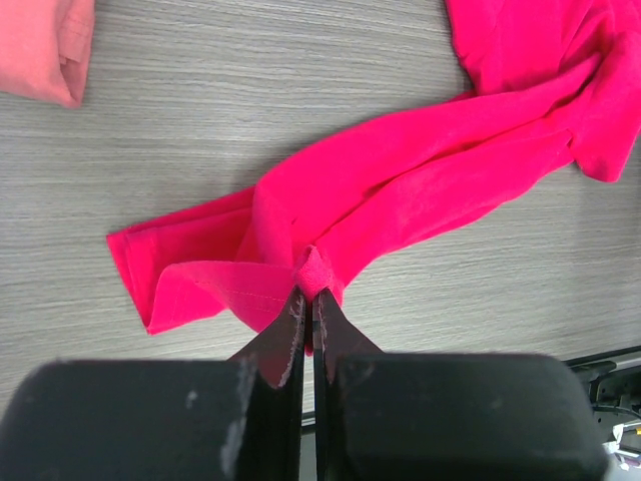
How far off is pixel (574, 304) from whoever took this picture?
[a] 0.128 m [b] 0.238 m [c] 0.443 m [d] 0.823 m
[c]
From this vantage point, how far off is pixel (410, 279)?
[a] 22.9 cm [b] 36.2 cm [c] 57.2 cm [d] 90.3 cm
[b]
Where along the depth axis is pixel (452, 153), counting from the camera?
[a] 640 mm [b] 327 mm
[b]
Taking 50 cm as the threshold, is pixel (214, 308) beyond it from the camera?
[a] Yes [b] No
[b]
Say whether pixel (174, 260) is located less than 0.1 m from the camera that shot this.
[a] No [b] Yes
[a]
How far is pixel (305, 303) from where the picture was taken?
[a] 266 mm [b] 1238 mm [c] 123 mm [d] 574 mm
[c]
